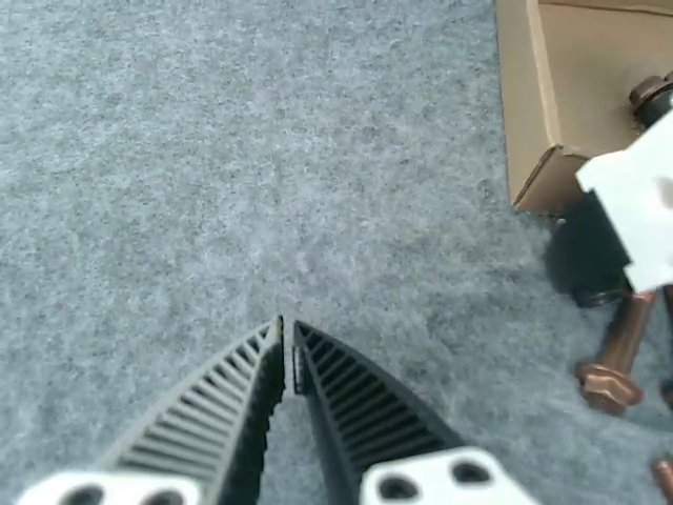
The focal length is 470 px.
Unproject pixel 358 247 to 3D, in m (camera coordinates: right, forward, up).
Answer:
(0.009, 0.195, 0.003)

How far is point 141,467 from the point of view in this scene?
78 mm

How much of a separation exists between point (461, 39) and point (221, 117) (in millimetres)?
132

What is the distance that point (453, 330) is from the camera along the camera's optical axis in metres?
0.179

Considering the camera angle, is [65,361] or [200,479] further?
[65,361]

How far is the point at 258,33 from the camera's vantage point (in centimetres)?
24.5

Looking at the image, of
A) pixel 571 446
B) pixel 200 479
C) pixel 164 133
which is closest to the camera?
pixel 200 479

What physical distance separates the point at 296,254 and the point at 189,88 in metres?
0.105

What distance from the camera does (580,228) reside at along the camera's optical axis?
16.3 centimetres

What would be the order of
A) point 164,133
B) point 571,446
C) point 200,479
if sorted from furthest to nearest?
point 164,133 > point 571,446 > point 200,479

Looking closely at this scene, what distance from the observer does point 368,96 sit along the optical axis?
23.2 centimetres

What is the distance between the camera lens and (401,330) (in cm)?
17.9

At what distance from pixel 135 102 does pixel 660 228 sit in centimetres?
22.0

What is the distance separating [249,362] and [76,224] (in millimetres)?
132

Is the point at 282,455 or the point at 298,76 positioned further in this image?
the point at 298,76

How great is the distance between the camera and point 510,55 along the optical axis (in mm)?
226

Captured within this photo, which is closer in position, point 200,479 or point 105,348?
point 200,479

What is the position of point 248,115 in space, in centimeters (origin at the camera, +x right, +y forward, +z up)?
(-4.2, 22.5, 6.7)

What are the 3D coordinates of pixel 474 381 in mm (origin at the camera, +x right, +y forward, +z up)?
(50, 171, -45)

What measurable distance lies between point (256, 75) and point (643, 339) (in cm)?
20.4

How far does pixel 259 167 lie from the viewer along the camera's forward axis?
21.2 centimetres

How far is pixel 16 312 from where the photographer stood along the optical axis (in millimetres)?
181

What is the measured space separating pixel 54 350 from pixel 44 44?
0.165 metres
